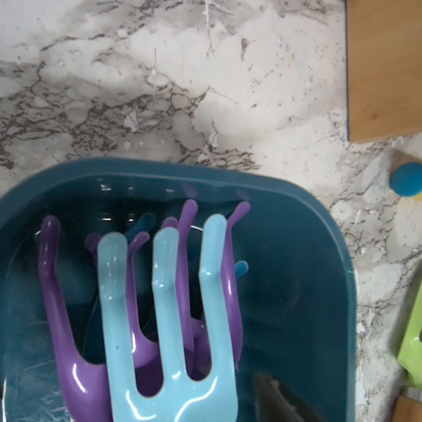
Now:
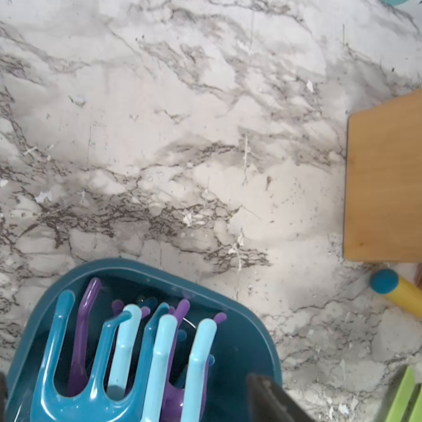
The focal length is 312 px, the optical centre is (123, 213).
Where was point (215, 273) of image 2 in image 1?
hidden
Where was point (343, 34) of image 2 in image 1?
out of view
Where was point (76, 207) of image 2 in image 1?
out of view
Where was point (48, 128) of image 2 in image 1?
out of view
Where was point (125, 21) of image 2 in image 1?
out of view
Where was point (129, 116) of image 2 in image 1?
out of view
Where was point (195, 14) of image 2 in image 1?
out of view
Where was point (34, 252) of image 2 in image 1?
out of view
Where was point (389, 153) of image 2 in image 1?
out of view
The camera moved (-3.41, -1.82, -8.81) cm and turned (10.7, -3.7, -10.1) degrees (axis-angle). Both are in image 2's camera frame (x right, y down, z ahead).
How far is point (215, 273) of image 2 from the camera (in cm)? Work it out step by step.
In image 1: hidden, so can't triangulate
Depth by eye ≈ 26.9 cm
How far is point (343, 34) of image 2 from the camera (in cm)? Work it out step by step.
In image 1: out of view, so can't triangulate
Depth by eye ≈ 35.6 cm
